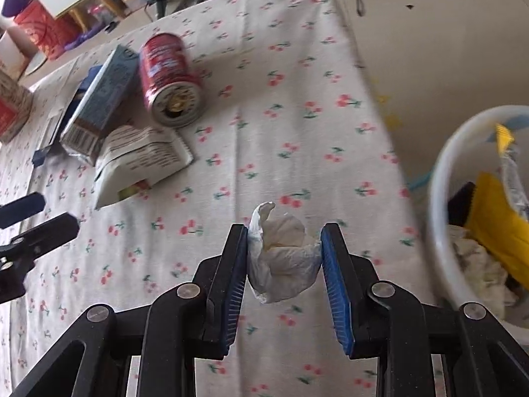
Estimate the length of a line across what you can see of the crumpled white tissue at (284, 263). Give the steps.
True size ≈ 3.6 cm
Edges: (284, 213), (284, 300)
Size in pixels = 300 - 213 = 87 px
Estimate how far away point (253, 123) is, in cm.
23.9
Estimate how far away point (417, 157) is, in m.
0.52
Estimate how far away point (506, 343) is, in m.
0.05
